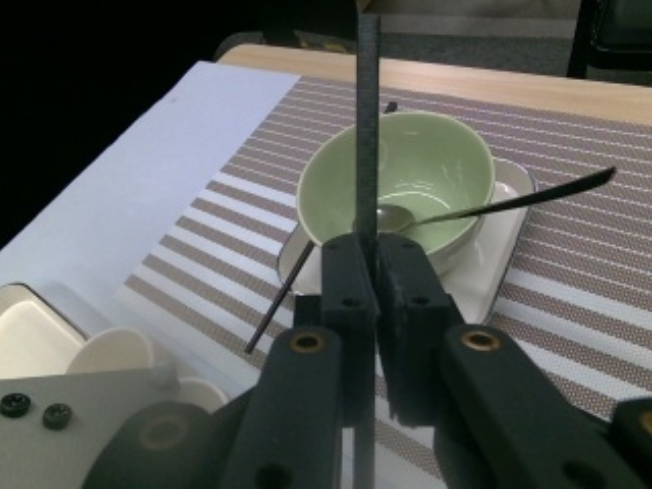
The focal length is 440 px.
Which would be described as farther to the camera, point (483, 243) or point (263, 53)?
point (263, 53)

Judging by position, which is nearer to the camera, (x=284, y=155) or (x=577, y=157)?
(x=577, y=157)

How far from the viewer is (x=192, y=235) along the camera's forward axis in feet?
1.263

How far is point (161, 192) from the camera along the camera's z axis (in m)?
0.431

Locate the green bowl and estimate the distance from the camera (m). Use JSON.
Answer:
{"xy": [398, 178], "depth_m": 0.318}

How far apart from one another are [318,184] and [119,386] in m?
0.226

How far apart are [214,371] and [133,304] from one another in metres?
0.105

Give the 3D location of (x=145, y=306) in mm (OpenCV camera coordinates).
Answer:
(-143, 49, 352)

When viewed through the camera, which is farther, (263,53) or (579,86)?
(263,53)

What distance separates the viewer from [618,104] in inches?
13.78

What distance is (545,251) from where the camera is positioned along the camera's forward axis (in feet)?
0.933

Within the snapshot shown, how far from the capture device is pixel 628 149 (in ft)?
1.019

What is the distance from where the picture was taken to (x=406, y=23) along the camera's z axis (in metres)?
1.638

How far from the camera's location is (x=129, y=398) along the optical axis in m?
0.086

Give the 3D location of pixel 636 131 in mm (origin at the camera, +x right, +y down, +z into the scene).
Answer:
(226, -82, 317)

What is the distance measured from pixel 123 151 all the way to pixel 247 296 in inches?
10.83

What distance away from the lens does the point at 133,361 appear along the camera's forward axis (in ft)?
0.899

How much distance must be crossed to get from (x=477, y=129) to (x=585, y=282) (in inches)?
6.12
